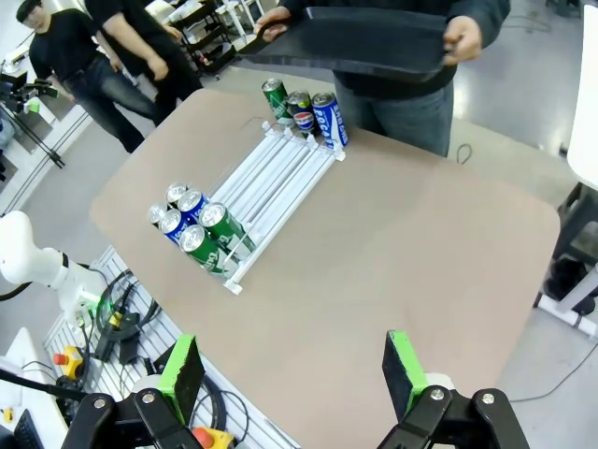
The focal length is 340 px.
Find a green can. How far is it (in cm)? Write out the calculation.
Position in the image: (217, 219)
Edges: (218, 240), (237, 221)
Size in pixels = √((237 − 218)² + (240 − 221)²) = 27 px
True size ≈ 4.9 cm
Depth = focal length × true size / size in pixels = 340 × 4.9 / 27 = 61.7 cm
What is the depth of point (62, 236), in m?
2.612
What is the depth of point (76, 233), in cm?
253.3
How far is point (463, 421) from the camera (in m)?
0.083
